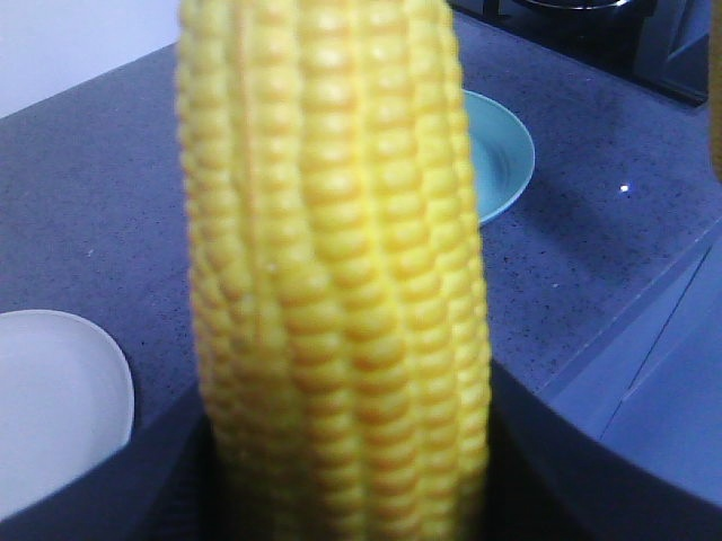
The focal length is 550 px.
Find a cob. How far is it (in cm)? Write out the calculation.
Pixel: (340, 293)
Edges: (191, 279), (480, 258)
Apparent span = √((480 − 191)² + (279 − 258)²) = 290 px
Physical span ≈ 4.6 cm
Distance = focal length × physical span ÷ apparent span = 550 × 4.6 ÷ 290 = 8.7 cm
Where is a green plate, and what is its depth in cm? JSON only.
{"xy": [502, 145], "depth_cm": 50.3}
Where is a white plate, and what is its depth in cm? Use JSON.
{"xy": [65, 383], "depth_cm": 39.4}
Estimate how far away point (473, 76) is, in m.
0.612
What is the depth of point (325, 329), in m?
0.082
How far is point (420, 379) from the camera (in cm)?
8.4
